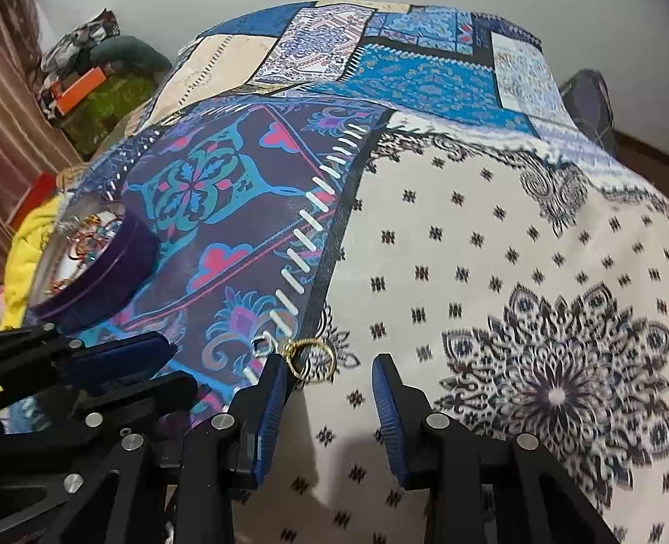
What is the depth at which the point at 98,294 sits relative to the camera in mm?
134

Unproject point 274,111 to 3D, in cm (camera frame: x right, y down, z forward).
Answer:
(-4.4, -12.1, 20.4)

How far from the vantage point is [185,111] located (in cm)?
25.6

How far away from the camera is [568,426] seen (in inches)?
2.79

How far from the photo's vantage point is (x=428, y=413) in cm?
8.1

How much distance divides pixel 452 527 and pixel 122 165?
12.81 inches

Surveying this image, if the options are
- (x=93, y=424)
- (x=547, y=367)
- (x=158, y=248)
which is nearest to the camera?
(x=93, y=424)

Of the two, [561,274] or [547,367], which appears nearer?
[547,367]

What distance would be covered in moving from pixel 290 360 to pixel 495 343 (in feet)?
0.290

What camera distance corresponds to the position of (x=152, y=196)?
7.38 inches

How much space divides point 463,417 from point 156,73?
193.1cm

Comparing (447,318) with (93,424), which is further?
(447,318)

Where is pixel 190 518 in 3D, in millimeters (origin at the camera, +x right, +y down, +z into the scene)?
(-29, 49, 41)

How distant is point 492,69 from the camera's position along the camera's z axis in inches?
14.26

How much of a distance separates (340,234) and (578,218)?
12.7 centimetres

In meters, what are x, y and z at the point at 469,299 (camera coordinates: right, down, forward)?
(0.060, 0.011, 0.124)

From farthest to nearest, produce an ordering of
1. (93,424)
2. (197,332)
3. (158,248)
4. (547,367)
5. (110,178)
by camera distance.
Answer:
(110,178) → (158,248) → (197,332) → (547,367) → (93,424)

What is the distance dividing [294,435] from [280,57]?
22.56 inches

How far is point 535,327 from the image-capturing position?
0.107 m

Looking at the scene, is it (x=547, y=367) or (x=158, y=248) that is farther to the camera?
(x=158, y=248)

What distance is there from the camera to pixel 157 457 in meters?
0.060

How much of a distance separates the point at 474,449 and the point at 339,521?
0.065 metres

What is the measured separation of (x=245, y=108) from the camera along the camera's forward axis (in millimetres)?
219
